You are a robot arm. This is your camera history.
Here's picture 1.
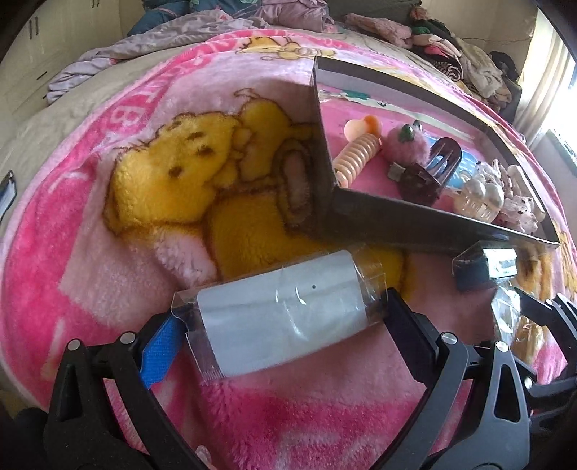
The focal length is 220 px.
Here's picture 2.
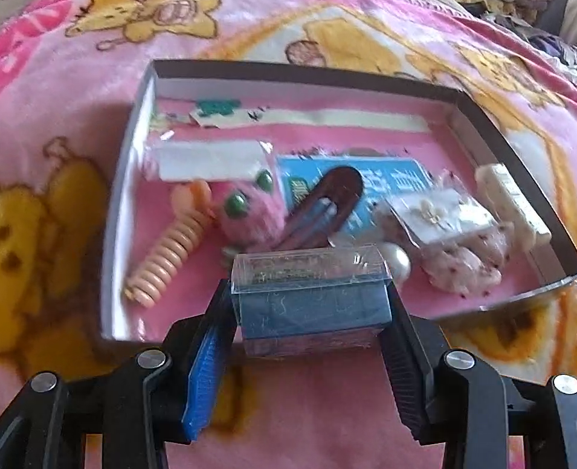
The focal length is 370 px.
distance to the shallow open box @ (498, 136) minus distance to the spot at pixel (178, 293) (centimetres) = 10.5
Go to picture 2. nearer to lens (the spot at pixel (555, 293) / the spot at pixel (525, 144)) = spot at pixel (555, 293)
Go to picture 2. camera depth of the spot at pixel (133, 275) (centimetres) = 17.8
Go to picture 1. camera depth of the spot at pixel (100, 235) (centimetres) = 10.4
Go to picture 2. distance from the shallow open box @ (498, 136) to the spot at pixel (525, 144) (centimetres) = 11.0
